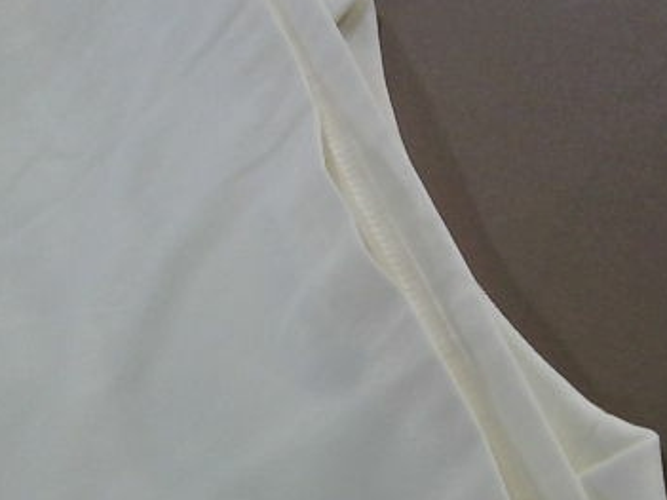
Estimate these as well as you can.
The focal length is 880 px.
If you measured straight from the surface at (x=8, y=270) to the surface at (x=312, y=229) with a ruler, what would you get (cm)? 13.3 centimeters
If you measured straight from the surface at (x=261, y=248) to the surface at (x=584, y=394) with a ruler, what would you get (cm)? 11.1 centimeters
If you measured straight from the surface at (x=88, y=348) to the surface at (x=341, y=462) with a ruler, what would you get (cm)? 10.8 centimeters
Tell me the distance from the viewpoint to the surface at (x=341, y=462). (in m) 0.245 meters
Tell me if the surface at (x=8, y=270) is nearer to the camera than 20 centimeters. no
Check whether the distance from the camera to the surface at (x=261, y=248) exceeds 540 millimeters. no
